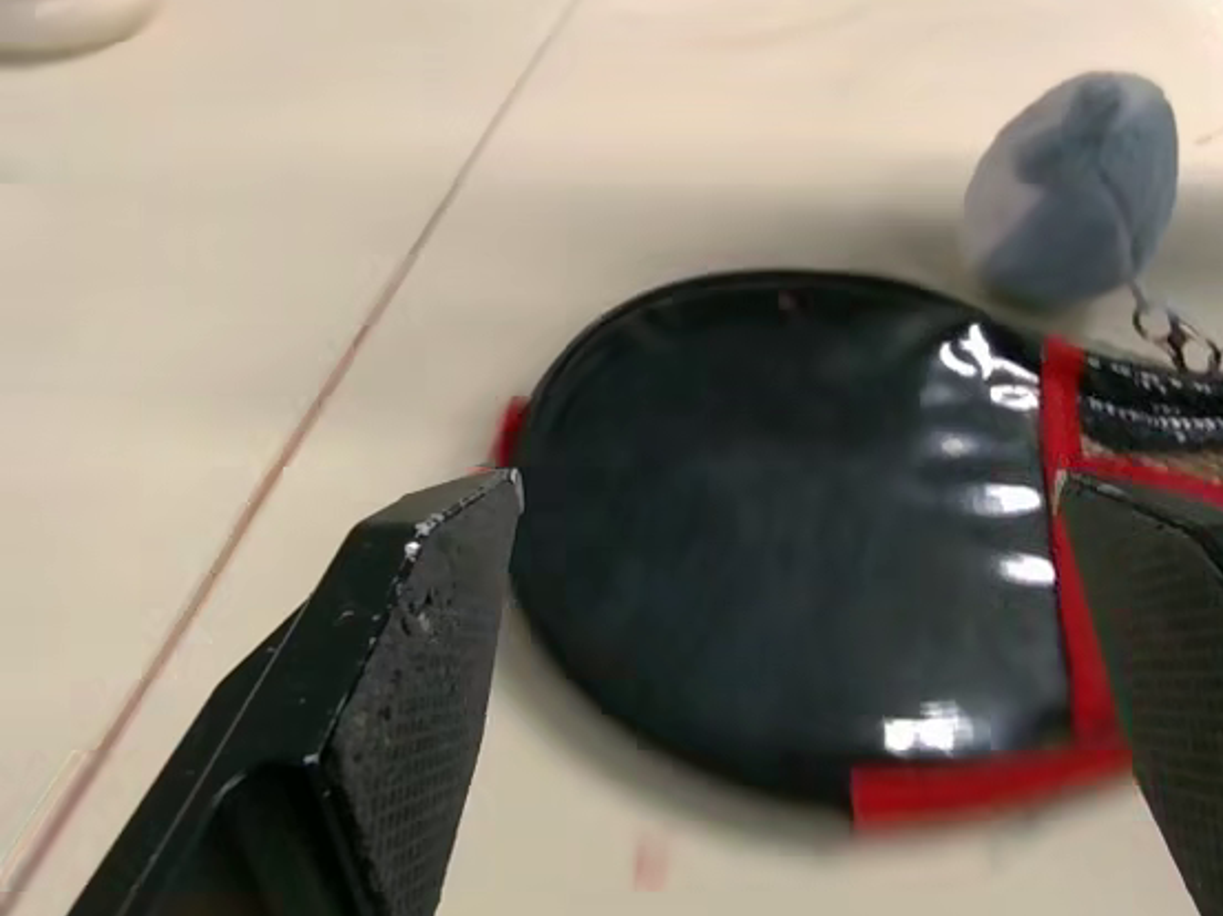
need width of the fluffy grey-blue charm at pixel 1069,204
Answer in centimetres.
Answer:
~6.9 centimetres
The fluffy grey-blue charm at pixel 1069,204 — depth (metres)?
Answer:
~0.290 metres
